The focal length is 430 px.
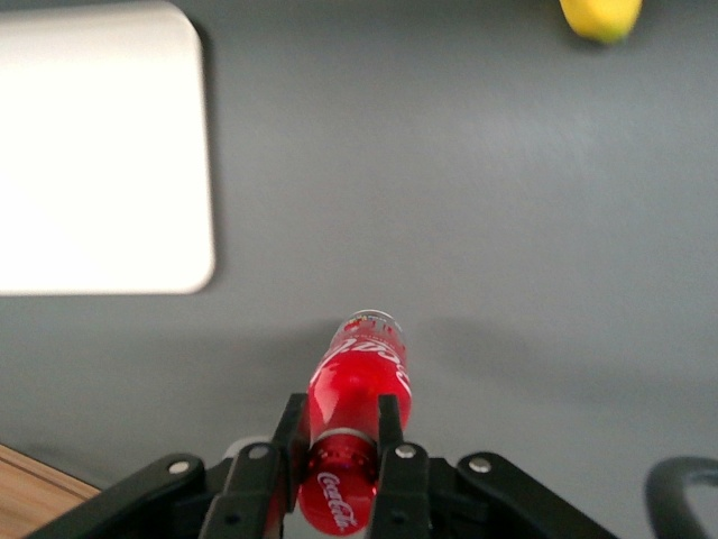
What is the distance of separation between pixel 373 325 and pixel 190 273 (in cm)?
25.2

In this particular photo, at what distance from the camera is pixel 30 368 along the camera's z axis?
467 mm

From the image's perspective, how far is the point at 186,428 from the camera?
0.454 meters

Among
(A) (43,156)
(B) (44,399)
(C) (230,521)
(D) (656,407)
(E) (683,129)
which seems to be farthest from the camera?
(B) (44,399)

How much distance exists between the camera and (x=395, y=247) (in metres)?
0.411

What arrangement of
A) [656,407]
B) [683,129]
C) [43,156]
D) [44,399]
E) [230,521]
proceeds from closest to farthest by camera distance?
1. [230,521]
2. [683,129]
3. [656,407]
4. [43,156]
5. [44,399]

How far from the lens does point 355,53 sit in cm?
39.6

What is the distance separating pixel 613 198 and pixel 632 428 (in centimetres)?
21.8

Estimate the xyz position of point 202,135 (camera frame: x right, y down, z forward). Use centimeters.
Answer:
(-15.7, -13.1, 41.8)

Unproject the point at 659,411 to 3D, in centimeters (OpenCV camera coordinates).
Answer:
(27.7, 13.3, 40.2)

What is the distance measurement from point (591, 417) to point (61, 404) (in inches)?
21.68

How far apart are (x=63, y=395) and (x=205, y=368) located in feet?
0.555

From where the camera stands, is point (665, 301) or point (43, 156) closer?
point (665, 301)

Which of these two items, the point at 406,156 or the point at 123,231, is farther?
the point at 123,231

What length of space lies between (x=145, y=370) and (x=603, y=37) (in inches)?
20.76

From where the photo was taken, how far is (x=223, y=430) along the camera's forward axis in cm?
45.0

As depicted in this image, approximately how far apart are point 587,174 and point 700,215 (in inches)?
4.14

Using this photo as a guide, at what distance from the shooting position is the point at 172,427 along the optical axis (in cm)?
45.5

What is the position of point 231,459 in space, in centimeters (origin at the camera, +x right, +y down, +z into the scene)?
(-3.3, 4.7, 10.7)

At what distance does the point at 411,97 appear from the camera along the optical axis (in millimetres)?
395

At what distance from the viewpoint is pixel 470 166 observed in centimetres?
39.6

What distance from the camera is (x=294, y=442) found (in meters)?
0.124

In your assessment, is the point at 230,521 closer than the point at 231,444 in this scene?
Yes
